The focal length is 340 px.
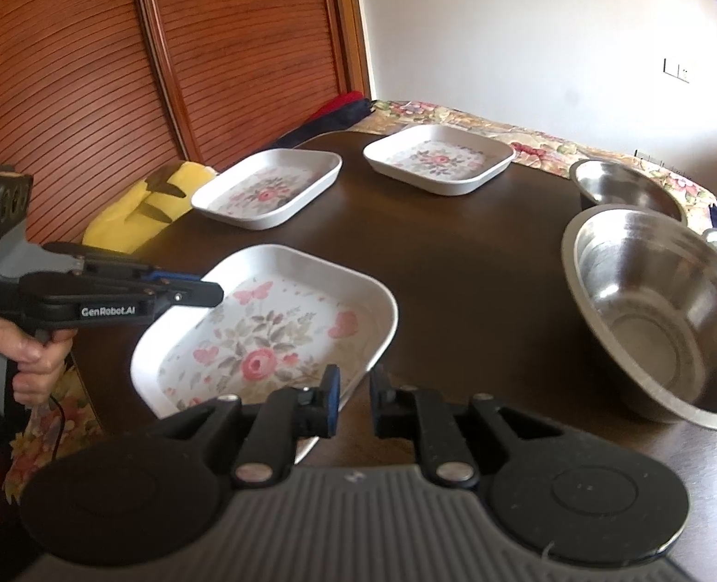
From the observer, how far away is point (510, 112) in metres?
1.69

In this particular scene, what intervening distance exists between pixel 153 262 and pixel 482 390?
1.035 feet

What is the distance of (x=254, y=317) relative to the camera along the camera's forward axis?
8.33 inches

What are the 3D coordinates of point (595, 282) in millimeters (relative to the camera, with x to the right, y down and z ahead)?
(162, -6, 193)

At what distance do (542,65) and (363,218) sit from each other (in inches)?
74.11

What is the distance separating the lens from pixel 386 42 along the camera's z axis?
5.900ft

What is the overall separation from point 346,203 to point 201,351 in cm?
20.7

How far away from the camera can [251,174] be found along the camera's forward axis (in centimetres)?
40.4

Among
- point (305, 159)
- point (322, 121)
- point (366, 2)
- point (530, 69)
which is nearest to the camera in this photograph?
point (305, 159)

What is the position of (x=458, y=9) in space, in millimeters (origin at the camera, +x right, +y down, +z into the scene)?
(575, -1609, 1400)

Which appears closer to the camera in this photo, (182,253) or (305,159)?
(182,253)

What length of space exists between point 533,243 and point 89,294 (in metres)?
0.31

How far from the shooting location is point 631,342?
0.17 metres

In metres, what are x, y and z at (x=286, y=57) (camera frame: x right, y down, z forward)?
(-0.232, -0.764, 0.910)

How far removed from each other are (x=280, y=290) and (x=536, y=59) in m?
1.99

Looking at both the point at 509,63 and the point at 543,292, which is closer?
the point at 543,292

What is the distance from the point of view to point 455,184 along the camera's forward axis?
296mm

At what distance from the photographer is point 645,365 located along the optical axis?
161 millimetres

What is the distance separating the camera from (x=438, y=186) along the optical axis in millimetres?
310

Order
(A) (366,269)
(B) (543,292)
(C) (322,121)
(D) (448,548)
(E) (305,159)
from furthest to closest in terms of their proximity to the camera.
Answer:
1. (C) (322,121)
2. (E) (305,159)
3. (A) (366,269)
4. (B) (543,292)
5. (D) (448,548)

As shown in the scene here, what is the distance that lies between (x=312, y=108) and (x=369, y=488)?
1262 mm

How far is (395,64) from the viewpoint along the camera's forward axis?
189.1cm

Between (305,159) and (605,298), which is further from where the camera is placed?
(305,159)
